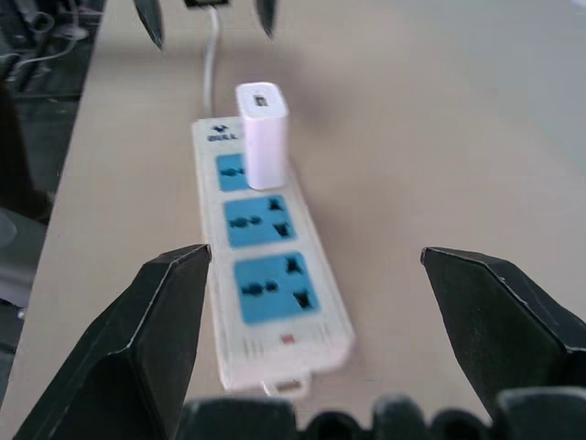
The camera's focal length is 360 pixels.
In this photo, does the spot at (80, 128) lie less than 10cm from the point the shot was taken from?
(A) Yes
(B) No

(B)

Depth to the spot at (487, 282), please.
(A) 12.9cm
(B) 7.4cm

(B)

Of the spot at (59, 275) and the spot at (209, 99), is the latter farther from the camera?
(A) No
(B) Yes

(B)

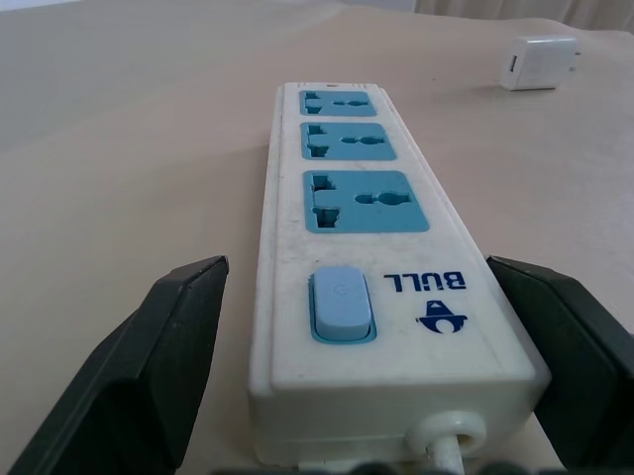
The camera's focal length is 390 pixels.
In this photo, does the spot at (174, 315) lie less than 4cm from the point the shot was taken from?
(A) Yes
(B) No

(B)

Depth to the spot at (277, 364), please.
(A) 18.5cm
(B) 7.1cm
(C) 11.5cm
(D) 4.4cm

(B)

Of the spot at (359, 380) and the spot at (550, 96), is the latter farther from the camera?
(A) No
(B) Yes

(B)

